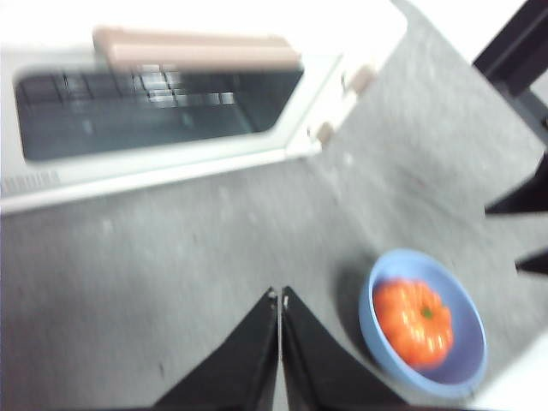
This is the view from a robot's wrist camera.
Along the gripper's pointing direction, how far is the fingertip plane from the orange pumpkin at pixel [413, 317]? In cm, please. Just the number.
20.2
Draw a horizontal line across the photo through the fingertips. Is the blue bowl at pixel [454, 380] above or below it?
below
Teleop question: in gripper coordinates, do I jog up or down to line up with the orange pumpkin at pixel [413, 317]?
down
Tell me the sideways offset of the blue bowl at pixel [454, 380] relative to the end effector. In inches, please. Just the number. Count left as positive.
-6.3
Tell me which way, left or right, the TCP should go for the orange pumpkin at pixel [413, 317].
right
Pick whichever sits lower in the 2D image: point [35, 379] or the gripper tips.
point [35, 379]
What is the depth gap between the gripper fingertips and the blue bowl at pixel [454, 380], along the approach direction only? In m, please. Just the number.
0.180
